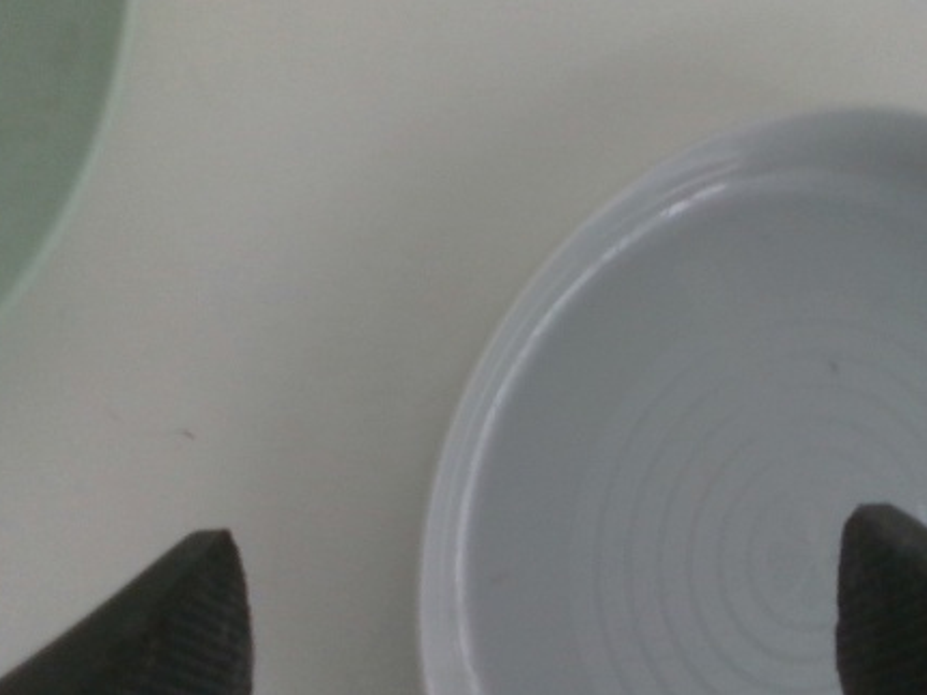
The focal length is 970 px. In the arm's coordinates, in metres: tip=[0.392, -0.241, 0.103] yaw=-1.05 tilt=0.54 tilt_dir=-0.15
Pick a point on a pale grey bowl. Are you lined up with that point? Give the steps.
Pale grey bowl: pixel (820, 435)
Where the gripper would land: (404, 528)
Error right in the image ≈ 0.092 m
Error up in the image ≈ 0.015 m
Image right, in the arm's axes = (cos(yaw), sin(yaw)) = (cos(-1.05), sin(-1.05)) = (0.498, -0.867)
Image up, in the arm's axes = (-sin(yaw), cos(yaw)) = (0.867, 0.498)
Move = error right * image right + error up * image up = 0.092 * (0.498, -0.867) + 0.015 * (0.867, 0.498) = (0.059, -0.072) m
Target = tip + move = (0.392, -0.241) + (0.059, -0.072) = (0.451, -0.313) m
Distance to move = sqrt(0.059^2 + (-0.072)^2) = 0.093 m
Lined up (within 0.02 m)? 0.093 >= 0.02, so no
